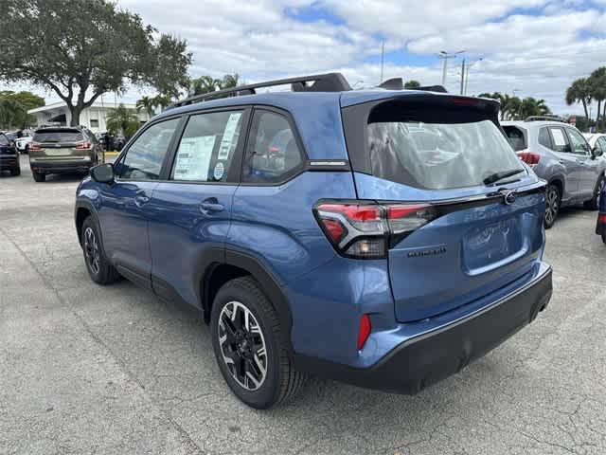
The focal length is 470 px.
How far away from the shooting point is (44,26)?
2506 cm

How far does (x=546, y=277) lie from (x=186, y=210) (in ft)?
7.36

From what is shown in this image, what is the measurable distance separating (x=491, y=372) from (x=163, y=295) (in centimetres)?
234

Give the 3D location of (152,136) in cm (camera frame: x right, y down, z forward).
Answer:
(-120, -72, 378)

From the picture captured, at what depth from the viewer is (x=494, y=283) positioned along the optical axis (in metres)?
2.50

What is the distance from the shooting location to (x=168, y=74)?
29578 mm

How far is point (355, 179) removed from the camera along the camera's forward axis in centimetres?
211

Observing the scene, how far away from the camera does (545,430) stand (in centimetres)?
249

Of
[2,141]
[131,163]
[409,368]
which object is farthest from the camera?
[2,141]

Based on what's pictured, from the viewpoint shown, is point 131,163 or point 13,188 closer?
point 131,163

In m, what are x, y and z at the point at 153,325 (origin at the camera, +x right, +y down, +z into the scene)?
(-1.23, 0.81, 3.89)

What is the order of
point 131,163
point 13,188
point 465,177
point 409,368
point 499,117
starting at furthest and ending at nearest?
point 13,188, point 131,163, point 499,117, point 465,177, point 409,368

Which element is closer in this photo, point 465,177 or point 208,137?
point 465,177

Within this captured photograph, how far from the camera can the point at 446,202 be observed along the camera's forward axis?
7.10 feet

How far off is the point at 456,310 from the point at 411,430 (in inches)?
29.2

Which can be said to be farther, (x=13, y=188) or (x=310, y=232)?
(x=13, y=188)

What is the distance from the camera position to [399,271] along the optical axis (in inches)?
80.5

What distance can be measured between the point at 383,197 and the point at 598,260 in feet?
16.2

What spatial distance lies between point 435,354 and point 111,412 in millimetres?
1841

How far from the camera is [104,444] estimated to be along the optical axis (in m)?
2.43

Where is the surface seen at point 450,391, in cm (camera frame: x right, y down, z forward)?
(89, 100, 287)

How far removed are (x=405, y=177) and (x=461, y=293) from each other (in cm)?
64

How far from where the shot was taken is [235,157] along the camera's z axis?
9.06ft
